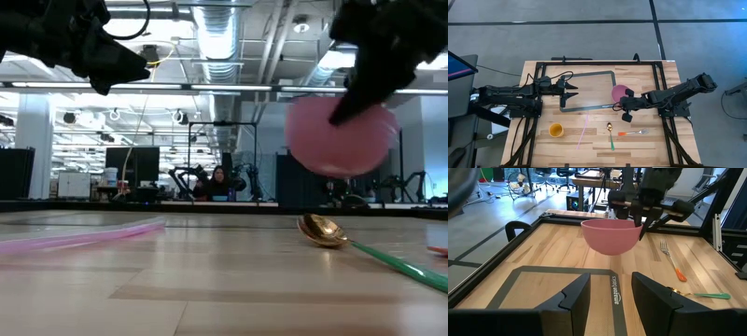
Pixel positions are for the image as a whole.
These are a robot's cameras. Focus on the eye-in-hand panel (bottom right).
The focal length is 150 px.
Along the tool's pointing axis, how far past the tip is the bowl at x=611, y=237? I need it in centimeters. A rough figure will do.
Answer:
22
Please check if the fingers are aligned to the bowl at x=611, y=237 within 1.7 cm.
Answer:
nope
